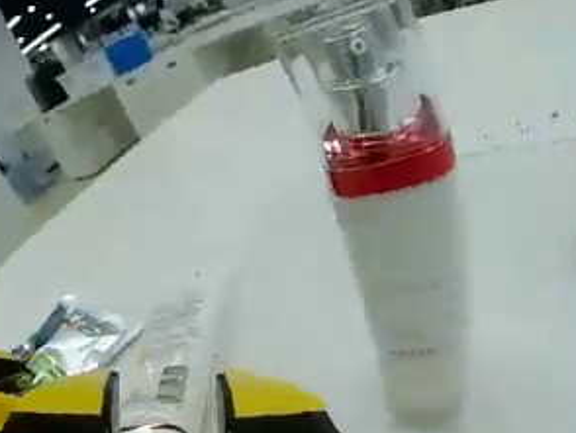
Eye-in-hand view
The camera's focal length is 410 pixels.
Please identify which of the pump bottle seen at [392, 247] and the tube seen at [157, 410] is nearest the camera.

the pump bottle

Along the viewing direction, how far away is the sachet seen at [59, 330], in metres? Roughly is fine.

0.31 metres

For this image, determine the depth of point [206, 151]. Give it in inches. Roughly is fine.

23 inches

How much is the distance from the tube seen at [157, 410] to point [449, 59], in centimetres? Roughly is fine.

56 centimetres

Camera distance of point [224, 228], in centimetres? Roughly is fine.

38 centimetres

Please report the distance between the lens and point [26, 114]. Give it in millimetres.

3833 millimetres

